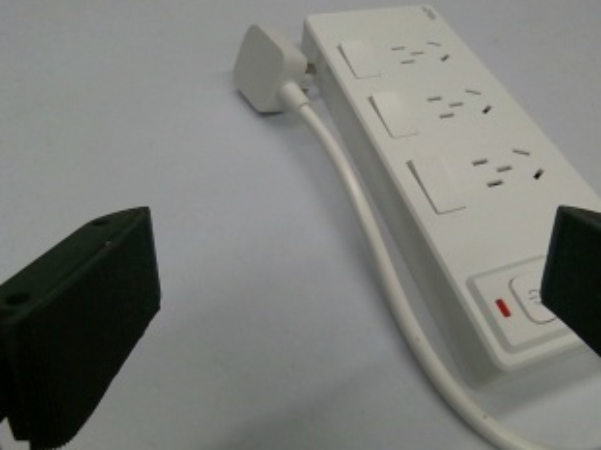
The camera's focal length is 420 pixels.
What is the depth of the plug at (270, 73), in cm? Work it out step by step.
Real size ≈ 4.0 cm
Edges: (270, 29), (270, 111)
Size in pixels = 111 - 29 = 82 px
Depth = focal length · real size / size in pixels = 420 · 4.0 / 82 = 20.5 cm
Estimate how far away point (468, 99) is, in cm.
21.3
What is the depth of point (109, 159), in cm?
20.0
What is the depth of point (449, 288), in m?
0.15
